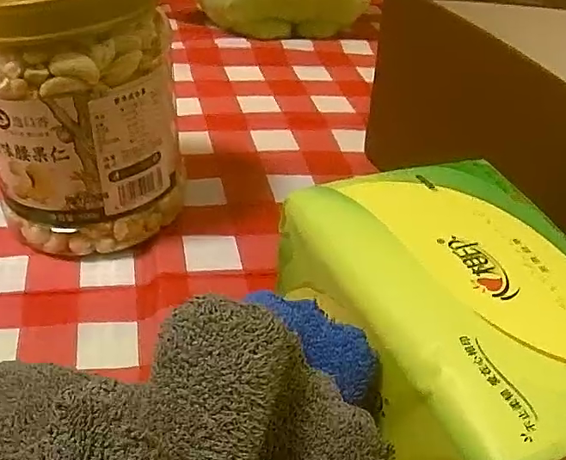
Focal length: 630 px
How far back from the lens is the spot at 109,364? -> 10.4 inches, roughly.
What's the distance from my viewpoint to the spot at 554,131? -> Estimated at 10.5 inches.
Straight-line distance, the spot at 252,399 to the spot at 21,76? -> approx 7.9 inches
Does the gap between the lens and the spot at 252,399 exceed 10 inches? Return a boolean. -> False
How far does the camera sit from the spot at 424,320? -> Its depth is about 7.3 inches.
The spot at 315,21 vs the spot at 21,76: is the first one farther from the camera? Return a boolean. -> True
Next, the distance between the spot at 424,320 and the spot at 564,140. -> Around 5.2 inches.
